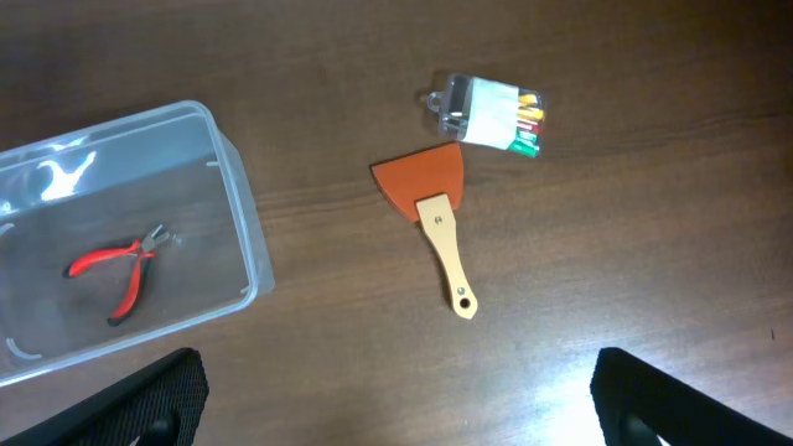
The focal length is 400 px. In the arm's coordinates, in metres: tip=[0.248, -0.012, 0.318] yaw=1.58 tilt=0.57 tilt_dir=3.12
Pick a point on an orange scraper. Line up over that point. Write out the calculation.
Orange scraper: at (419, 179)
Where the gripper would land: (388, 300)
Error right in the image ≈ 0.033 m
Error up in the image ≈ 0.129 m
Image right, in the arm's axes = (cos(yaw), sin(yaw)) = (cos(1.58), sin(1.58)) = (-0.009, 1.000)
Image up, in the arm's axes = (-sin(yaw), cos(yaw)) = (-1.000, -0.009)
Move = error right * image right + error up * image up = 0.033 * (-0.009, 1.000) + 0.129 * (-1.000, -0.009) = (-0.129, 0.032) m
New position = tip + move = (0.248, -0.012) + (-0.129, 0.032) = (0.119, 0.020) m
Length of the move = sqrt((-0.129)^2 + 0.032^2) = 0.133 m
Already lined up (within 0.02 m)? 0.133 >= 0.02, so no
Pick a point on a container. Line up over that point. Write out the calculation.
Container: at (141, 172)
Where the gripper would land: (388, 300)
Error right in the image ≈ -0.266 m
Error up in the image ≈ 0.134 m
Image right, in the arm's axes = (cos(yaw), sin(yaw)) = (cos(1.58), sin(1.58)) = (-0.009, 1.000)
Image up, in the arm's axes = (-sin(yaw), cos(yaw)) = (-1.000, -0.009)
Move = error right * image right + error up * image up = -0.266 * (-0.009, 1.000) + 0.134 * (-1.000, -0.009) = (-0.132, -0.267) m
New position = tip + move = (0.248, -0.012) + (-0.132, -0.267) = (0.116, -0.279) m
Length of the move = sqrt((-0.132)^2 + (-0.267)^2) = 0.298 m
Already lined up (within 0.02 m)? 0.298 >= 0.02, so no
